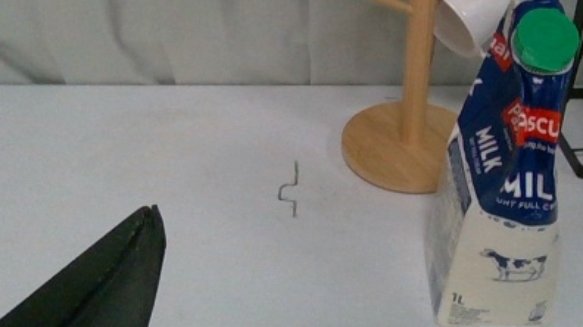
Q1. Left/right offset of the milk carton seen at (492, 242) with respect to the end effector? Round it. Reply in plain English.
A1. 3 inches to the right to line up with the milk carton.

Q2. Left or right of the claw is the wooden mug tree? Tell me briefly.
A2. Right, I think.

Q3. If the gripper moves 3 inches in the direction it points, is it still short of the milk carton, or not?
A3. yep

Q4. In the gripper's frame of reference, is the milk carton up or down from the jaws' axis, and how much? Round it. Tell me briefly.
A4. Should be 6 inches down.

